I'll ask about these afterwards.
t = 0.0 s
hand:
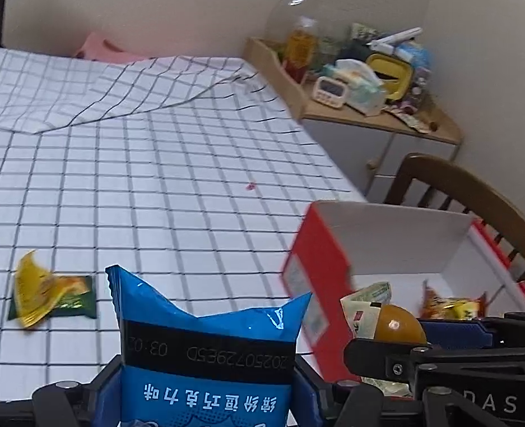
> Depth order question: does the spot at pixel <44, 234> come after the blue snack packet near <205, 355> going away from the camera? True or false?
True
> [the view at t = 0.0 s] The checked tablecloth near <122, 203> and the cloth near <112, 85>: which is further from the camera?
The cloth
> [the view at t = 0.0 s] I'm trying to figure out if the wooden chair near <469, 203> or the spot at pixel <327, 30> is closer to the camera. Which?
The wooden chair near <469, 203>
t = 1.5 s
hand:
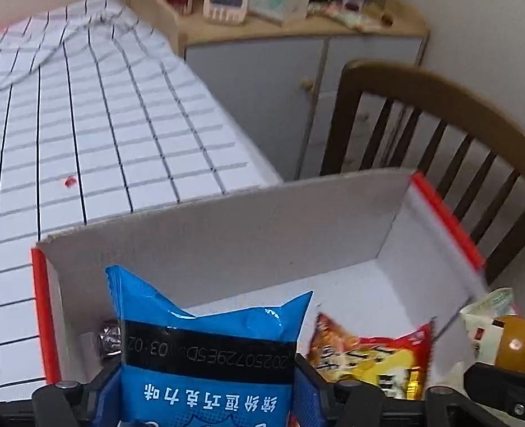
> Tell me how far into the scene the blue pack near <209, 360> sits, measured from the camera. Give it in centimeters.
Around 12 centimeters
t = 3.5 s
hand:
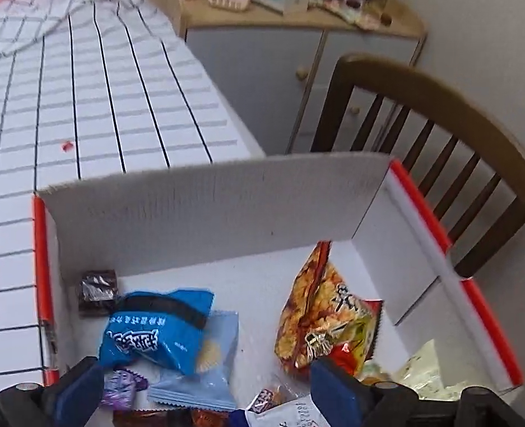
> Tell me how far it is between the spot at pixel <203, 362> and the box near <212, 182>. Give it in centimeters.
Around 13 centimeters
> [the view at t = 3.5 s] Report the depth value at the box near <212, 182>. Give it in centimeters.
Around 29 centimeters
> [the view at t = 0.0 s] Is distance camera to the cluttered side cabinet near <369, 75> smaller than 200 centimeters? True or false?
True
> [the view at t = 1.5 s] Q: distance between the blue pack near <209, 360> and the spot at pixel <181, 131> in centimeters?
Around 41 centimeters
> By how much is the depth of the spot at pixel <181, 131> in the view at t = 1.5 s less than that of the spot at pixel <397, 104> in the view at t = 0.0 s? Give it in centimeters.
70 centimeters
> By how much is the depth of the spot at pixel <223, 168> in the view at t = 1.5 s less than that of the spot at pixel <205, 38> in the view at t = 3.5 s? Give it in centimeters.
23 centimeters
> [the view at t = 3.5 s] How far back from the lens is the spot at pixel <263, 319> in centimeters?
Around 33 centimeters
